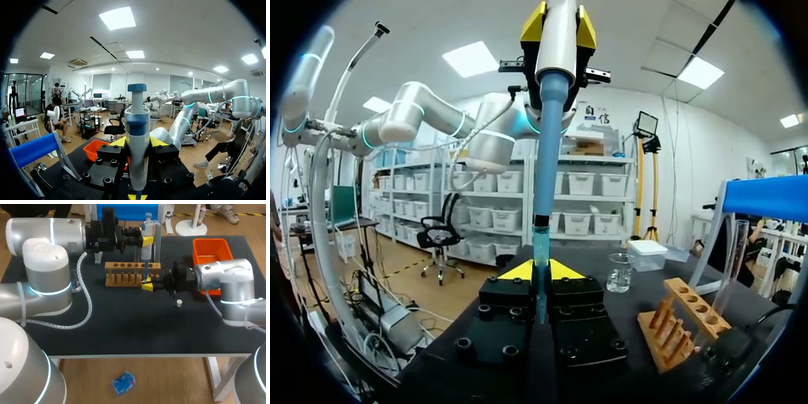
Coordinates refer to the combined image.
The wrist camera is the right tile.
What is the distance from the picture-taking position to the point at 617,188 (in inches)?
69.15

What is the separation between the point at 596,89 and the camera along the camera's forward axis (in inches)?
89.07

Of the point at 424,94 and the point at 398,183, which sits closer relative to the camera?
the point at 424,94

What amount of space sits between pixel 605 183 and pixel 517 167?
3.759ft

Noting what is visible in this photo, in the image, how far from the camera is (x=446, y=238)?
63.84 inches

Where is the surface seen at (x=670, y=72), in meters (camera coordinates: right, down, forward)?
(1.730, -1.672, 1.465)

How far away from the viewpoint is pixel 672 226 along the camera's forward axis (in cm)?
208.3

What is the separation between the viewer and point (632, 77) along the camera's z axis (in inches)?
72.52

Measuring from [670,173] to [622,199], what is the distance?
114.6 cm

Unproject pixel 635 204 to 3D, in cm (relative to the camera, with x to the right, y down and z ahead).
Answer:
(98.5, 7.7, 168.4)

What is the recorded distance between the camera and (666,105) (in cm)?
207.6

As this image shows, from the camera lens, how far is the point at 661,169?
2.115 m

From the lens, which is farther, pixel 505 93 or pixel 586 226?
pixel 505 93

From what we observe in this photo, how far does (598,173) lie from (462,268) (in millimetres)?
2112

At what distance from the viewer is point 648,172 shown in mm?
2131

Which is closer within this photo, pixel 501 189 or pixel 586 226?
pixel 586 226

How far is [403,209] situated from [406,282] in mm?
1451
